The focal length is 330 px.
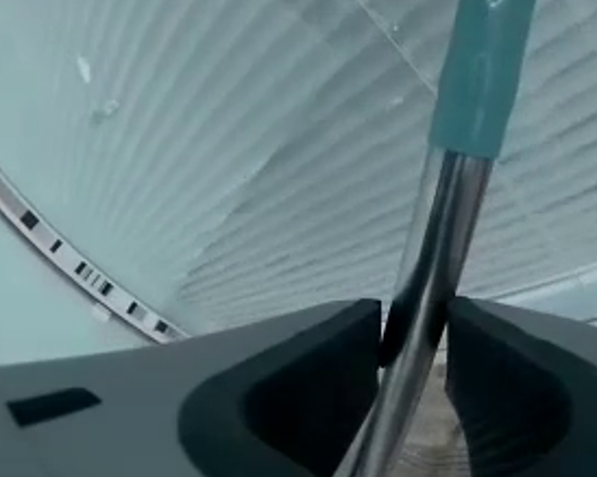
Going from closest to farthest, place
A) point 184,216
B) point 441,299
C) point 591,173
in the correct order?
point 441,299 → point 591,173 → point 184,216

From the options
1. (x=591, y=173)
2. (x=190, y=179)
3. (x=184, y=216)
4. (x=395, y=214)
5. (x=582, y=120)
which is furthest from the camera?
(x=184, y=216)

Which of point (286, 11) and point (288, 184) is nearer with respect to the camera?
point (286, 11)

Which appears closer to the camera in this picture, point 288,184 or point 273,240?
point 288,184

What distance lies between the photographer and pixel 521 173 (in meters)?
0.236

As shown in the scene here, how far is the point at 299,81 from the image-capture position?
25.2cm

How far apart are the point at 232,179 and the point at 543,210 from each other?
0.335m

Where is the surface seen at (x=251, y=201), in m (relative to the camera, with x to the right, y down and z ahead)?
(-0.055, -0.042, 0.404)

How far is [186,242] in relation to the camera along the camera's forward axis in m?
0.565

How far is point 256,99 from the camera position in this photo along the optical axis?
0.282m

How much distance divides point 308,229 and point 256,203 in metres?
0.069

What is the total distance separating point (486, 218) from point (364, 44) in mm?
212

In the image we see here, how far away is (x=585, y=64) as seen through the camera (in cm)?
13.9

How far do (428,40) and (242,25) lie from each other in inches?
5.80

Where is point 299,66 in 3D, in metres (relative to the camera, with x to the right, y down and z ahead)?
(-0.006, -0.133, 0.241)

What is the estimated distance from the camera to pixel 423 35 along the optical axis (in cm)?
18.3

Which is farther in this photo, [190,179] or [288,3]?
[190,179]

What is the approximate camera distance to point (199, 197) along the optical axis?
1.446 ft

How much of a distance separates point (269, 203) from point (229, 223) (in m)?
0.092

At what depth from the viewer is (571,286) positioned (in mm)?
322

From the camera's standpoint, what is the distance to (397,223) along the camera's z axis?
34.8 centimetres

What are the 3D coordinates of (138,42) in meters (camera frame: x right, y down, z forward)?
(-0.168, -0.173, 0.289)

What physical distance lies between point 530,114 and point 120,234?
0.684 metres
